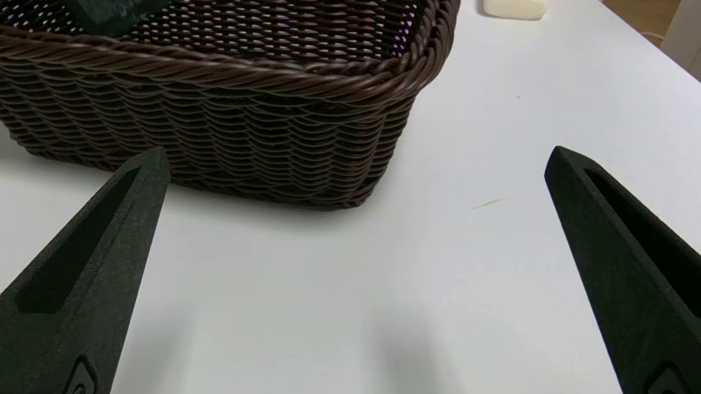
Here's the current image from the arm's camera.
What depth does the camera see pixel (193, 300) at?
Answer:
Roughly 26.0 cm.
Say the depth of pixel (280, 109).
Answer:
24.4 cm from the camera.
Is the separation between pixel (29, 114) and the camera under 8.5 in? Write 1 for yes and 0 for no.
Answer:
0
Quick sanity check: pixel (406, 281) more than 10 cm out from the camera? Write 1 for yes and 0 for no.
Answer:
1
